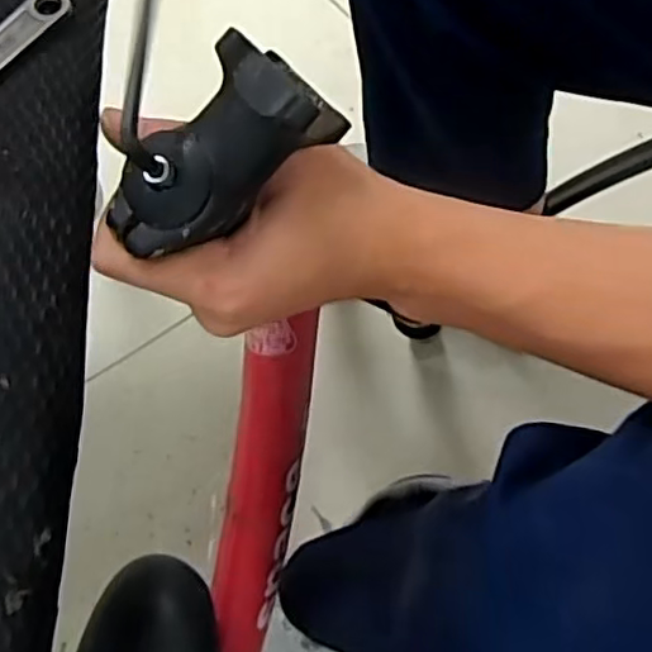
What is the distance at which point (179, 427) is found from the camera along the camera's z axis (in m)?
0.776

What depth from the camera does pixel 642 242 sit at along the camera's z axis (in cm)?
28.3

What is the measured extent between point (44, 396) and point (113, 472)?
1.537 feet

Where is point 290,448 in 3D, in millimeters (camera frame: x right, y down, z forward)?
(-23, 67, 465)

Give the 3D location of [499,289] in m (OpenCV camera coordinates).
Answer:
(0.059, -0.015, 0.287)

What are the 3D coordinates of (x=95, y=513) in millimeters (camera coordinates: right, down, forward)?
(-216, 170, 732)

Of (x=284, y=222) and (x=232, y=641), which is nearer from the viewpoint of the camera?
(x=284, y=222)

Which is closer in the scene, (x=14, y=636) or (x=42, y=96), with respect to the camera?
(x=14, y=636)

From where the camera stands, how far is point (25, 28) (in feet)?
1.148

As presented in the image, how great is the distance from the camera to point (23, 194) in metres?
0.322

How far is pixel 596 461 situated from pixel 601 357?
0.035 m

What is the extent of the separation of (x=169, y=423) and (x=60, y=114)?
47.1 cm

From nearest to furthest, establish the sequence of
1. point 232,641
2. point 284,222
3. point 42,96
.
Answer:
point 284,222, point 42,96, point 232,641

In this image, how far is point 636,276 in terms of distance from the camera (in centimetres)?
27.7

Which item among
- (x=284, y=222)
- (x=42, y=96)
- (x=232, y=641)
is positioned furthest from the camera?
(x=232, y=641)

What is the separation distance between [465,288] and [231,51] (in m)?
0.121

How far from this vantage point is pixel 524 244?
0.283m

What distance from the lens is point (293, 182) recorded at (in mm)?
277

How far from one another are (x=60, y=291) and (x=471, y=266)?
0.167 metres

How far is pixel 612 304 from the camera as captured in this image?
0.907 feet

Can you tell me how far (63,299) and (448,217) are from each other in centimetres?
16.1

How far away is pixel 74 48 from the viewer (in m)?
0.362
